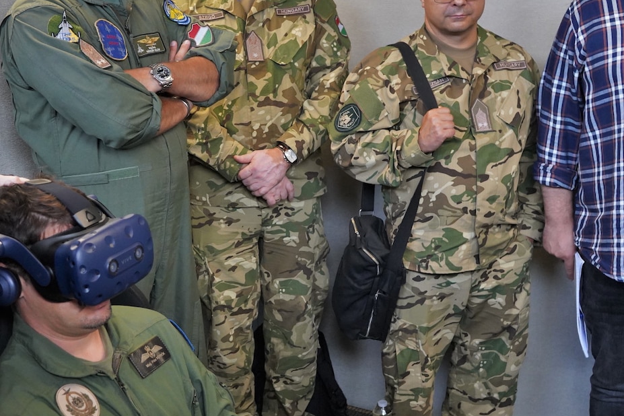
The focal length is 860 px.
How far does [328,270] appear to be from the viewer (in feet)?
10.2

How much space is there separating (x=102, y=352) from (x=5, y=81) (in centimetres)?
104

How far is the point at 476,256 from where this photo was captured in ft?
8.29

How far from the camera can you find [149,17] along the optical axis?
7.88 ft

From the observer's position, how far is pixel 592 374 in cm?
259

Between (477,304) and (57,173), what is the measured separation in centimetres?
127

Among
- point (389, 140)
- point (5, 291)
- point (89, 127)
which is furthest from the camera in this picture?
point (389, 140)

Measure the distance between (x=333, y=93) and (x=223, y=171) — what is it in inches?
17.2

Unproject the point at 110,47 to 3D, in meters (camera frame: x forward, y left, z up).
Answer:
(2.22, 0.53, 0.42)

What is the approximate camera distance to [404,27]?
297cm

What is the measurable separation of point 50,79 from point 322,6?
1041 mm

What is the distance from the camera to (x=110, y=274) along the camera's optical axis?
1.27m

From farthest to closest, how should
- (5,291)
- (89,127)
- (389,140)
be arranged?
(389,140), (89,127), (5,291)

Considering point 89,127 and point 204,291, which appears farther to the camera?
point 204,291

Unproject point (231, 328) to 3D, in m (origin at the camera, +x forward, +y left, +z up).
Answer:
(2.64, 0.25, -0.37)

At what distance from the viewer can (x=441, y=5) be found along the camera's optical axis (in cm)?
245

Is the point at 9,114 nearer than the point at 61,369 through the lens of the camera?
No

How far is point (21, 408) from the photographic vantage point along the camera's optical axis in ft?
4.36

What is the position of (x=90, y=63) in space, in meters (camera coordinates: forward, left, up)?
(2.05, 0.54, 0.35)

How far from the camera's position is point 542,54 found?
2.82m

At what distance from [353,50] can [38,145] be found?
1.31 meters

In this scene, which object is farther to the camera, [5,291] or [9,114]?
[9,114]

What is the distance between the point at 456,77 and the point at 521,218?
1.54 feet
